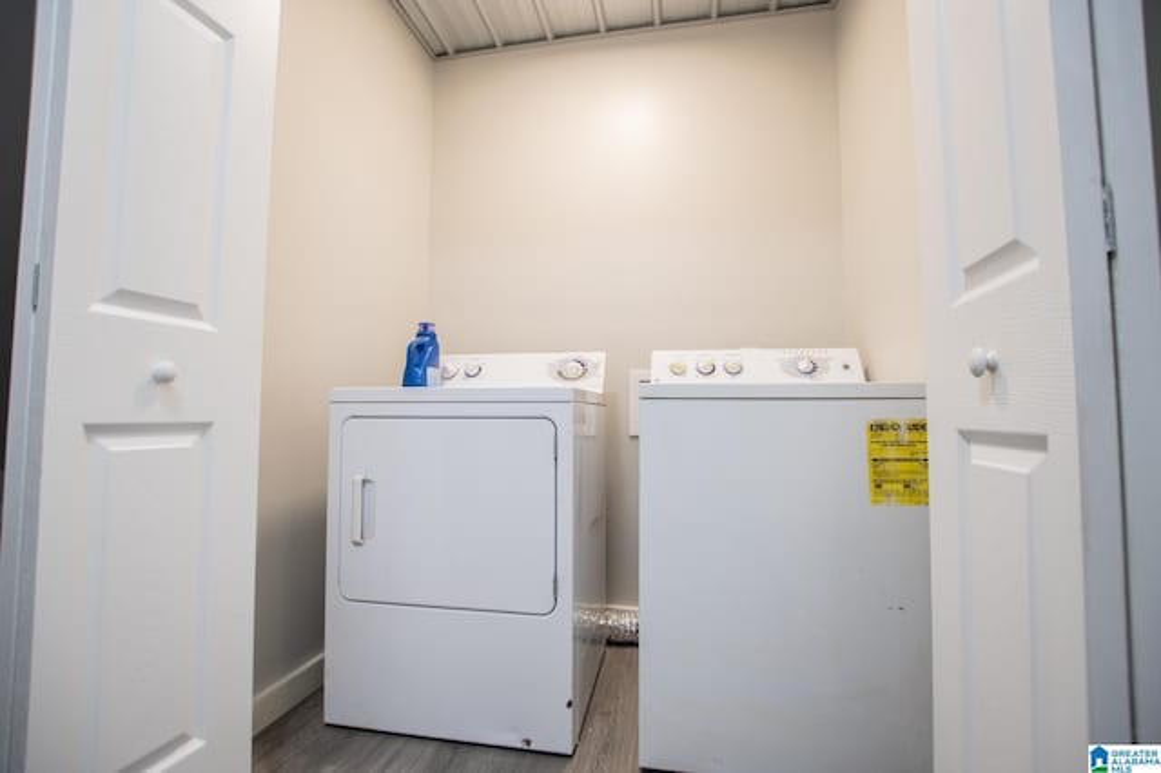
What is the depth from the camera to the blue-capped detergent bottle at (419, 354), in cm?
173.0
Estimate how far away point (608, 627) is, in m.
1.921
